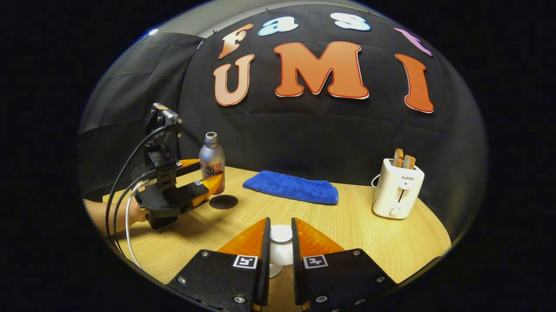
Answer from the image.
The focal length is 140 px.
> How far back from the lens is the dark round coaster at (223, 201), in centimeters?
It's 39.5 cm away.
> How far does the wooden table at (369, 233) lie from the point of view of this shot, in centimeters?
Maybe 22.3 cm.
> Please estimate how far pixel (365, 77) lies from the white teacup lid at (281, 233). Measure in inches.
Somewhere around 21.8 in.
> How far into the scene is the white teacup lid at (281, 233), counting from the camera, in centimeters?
I'd say 11.6 cm.
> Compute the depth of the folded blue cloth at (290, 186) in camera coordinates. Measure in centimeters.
Its depth is about 48.4 cm.
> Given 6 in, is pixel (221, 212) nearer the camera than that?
no
